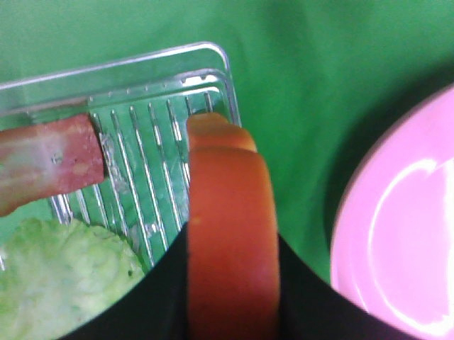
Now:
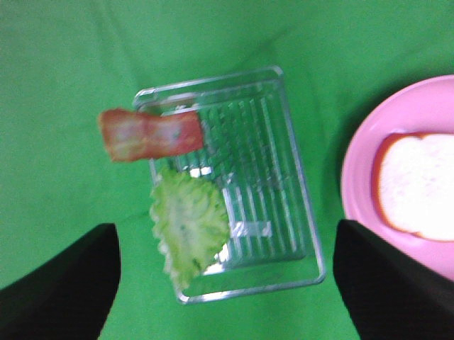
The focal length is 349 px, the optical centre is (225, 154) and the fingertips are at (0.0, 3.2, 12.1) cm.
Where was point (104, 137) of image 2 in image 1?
out of view
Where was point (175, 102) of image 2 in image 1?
[53, 105]
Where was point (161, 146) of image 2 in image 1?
[25, 182]
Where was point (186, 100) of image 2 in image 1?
[71, 101]
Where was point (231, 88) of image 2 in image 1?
[149, 78]
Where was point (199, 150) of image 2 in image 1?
[98, 185]
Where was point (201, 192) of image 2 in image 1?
[106, 251]
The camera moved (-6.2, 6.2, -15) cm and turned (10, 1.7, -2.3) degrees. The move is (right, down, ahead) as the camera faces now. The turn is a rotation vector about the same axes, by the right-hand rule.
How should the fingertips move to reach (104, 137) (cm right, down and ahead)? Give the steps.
Same point in image 1: out of view, so can't triangulate
Depth by eye ≈ 26.7 cm
Right of the camera = (x − centre x) × depth ÷ focal length = (104 − 225) × 26.7 ÷ 349 = -9.3 cm
Down from the camera = (y − centre y) × depth ÷ focal length = (137 − 154) × 26.7 ÷ 349 = -1.3 cm
Offset = (right, down, depth) − fingertips = (-9.3, -1.3, 26.7) − (0.0, 3.2, 12.1) = (-9.3, -4.5, 14.6) cm
Between the fingers? no
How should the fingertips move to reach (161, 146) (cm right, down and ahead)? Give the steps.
Same point in image 1: (25, 182)
Lens distortion: small
Without the rotation = (25, 182) rotated by (-10, -1.7, 2.3) degrees = (3, 237)
Disparity in x = 3 − 161 = -158 px
Pixels from centre = 3 − 225 = -222 px
Depth = (focal length × move right − pixels from centre × move ahead) ÷ disparity = (349 × (-6.2) − (-222) × (-15)) ÷ (-158) = (-2163.8 − 3330) ÷ (-158) = -5493.8 ÷ (-158) = 34.8 cm
Right of the camera = (x − centre x) × depth ÷ focal length = (161 − 225) × 34.8 ÷ 349 = -6.4 cm
Down from the camera = (y − centre y) × depth ÷ focal length = (146 − 154) × 34.8 ÷ 349 = -0.8 cm
Offset = (right, down, depth) − fingertips = (-6.4, -0.8, 34.8) − (0.0, 3.2, 12.1) = (-6.4, -4.0, 22.7) cm
Between the fingers? no
